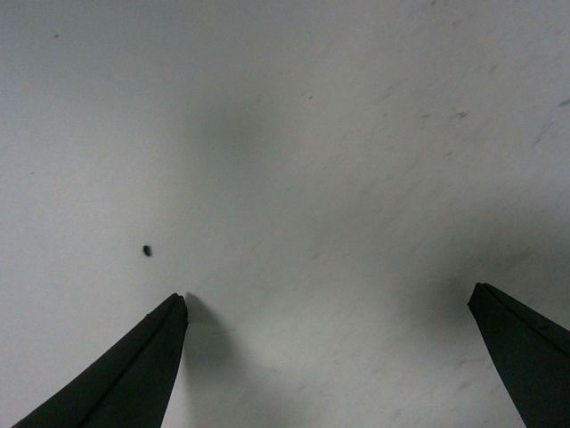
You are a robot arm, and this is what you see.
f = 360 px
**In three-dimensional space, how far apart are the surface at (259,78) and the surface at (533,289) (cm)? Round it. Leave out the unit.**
10

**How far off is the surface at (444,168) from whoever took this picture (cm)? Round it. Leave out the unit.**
10

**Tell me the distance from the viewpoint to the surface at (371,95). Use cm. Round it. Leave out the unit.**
10

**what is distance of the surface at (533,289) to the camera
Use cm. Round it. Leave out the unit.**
10

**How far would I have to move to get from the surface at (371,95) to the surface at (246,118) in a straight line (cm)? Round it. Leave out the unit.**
4

